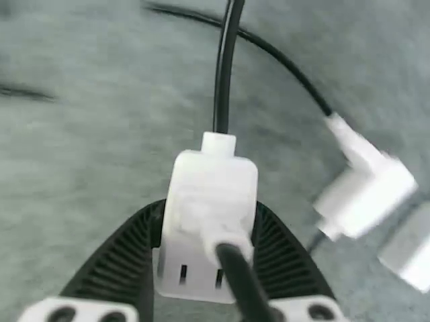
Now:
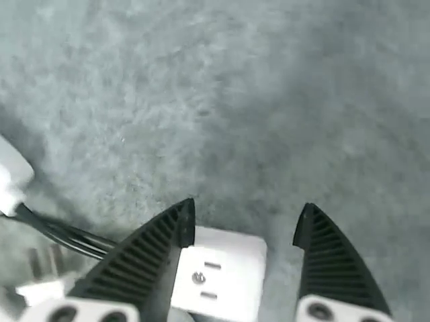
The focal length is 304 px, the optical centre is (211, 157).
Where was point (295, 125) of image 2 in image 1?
out of view
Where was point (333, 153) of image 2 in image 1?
out of view
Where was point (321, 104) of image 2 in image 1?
out of view
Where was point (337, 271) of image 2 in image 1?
on the gripper
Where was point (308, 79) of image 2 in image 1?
out of view
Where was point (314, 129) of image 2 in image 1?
out of view
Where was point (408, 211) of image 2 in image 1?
out of view
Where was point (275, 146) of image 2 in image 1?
out of view
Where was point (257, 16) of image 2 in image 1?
out of view
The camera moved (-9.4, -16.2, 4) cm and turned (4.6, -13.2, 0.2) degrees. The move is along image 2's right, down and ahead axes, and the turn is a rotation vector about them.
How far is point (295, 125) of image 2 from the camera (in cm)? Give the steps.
Same point in image 1: out of view, so can't triangulate
Depth by eye ≈ 13.9 cm
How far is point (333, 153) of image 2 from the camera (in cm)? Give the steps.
Same point in image 1: out of view, so can't triangulate
Depth by eye ≈ 13.7 cm
